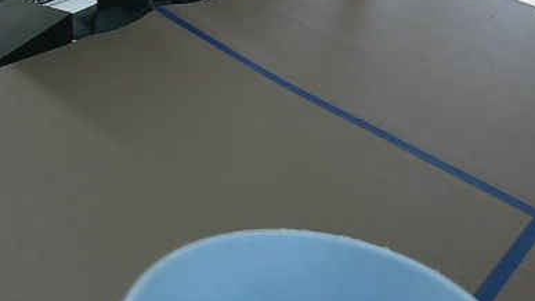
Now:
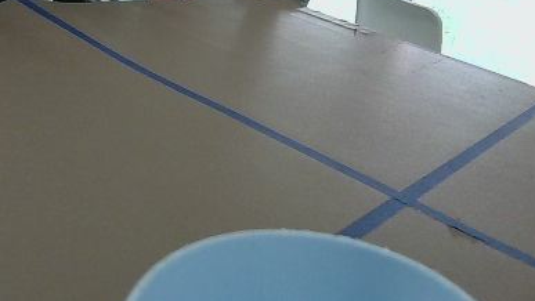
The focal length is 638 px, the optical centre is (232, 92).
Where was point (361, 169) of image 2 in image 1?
[500, 185]
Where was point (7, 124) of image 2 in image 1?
[204, 173]
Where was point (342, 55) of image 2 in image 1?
[454, 30]
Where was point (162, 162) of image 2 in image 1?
[336, 200]
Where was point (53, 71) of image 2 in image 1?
[215, 98]
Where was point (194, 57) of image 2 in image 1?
[324, 57]
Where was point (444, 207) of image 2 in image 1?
out of view
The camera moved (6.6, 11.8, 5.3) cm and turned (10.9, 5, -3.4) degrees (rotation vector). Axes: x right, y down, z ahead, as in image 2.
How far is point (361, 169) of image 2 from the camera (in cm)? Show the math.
In image 1: (500, 185)
Lens distortion: small
Without the rotation = (500, 185) rotated by (-10.9, -5, 3.4) degrees = (438, 324)
Shift in y = 324 - 169 = 155 px
Pixels from centre = 324 - 92 = 232 px
Depth = (focal length * move down - pixels from centre * move ahead) / shift = (638 * 11.8 - 232 * 5.3) / 155 = (7528.4 - 1229.6) / 155 = 6298.8 / 155 = 40.6 cm
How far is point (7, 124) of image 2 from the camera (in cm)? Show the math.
In image 1: (204, 173)
Lens distortion: small
Without the rotation = (204, 173) rotated by (-10.9, -5, 3.4) degrees = (136, 299)
Shift in y = 299 - 124 = 175 px
Pixels from centre = 299 - 92 = 207 px
Depth = (focal length * move down - pixels from centre * move ahead) / shift = (638 * 11.8 - 207 * 5.3) / 175 = (7528.4 - 1097.1) / 175 = 6431.3 / 175 = 36.8 cm
